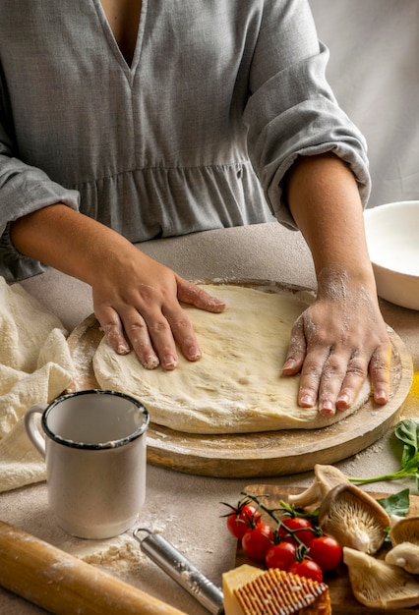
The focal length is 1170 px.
Relative to the camera, the oyster mushroom @ <354, 519> sits at a depth of 0.926 m.
Of the red tomato @ <326, 552> and the round wooden pizza board @ <268, 442>, the camera is farther from the round wooden pizza board.
In this photo, of the pizza dough @ <225, 369> and the point at <143, 62>, the more distant one is the point at <143, 62>.
Between the point at <327, 192> and the cherry tomato on the vine @ <258, 541>, the nearer to the camera turns out to be the cherry tomato on the vine @ <258, 541>.
